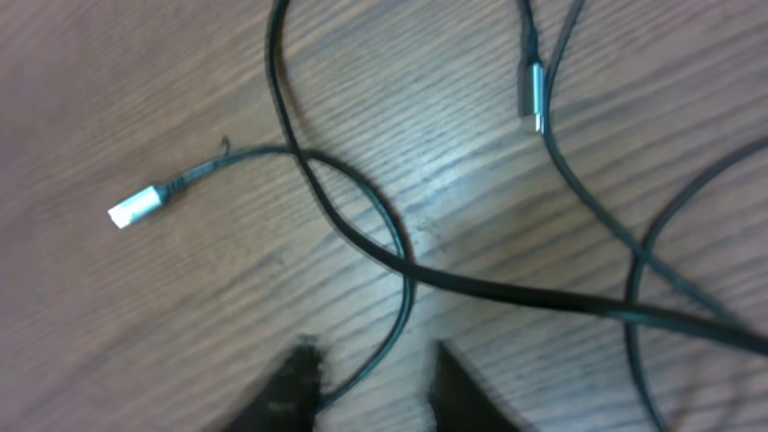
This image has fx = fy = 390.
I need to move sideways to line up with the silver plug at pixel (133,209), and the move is 142 millimetres to the left.
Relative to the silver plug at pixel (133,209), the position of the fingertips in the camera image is lower.
